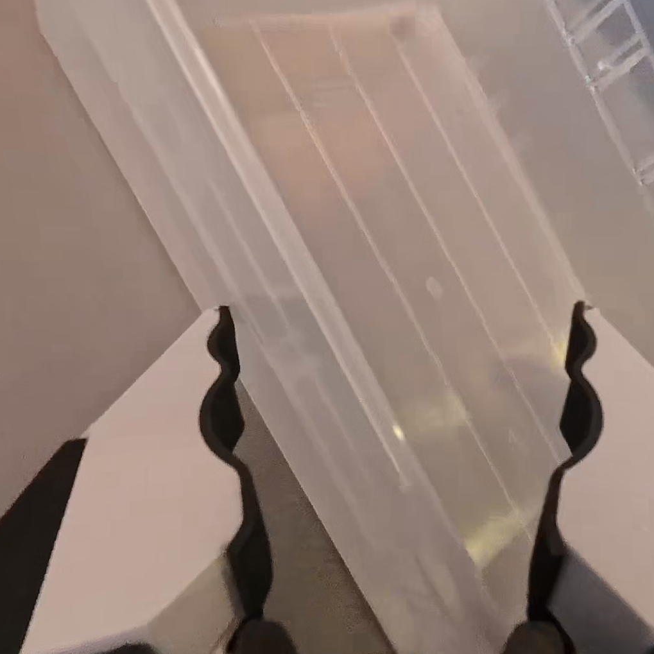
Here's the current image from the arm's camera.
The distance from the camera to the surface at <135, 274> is 18.0 centimeters.
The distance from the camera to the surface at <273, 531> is 17.3 centimeters.
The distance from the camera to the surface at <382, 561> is 14.2 centimeters.
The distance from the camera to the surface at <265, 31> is 21.9 centimeters.
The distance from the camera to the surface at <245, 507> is 7.6 centimeters.
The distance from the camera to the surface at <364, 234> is 21.6 centimeters.
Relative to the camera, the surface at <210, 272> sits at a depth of 15.0 centimeters.
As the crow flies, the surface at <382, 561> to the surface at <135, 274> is 11.9 centimeters.
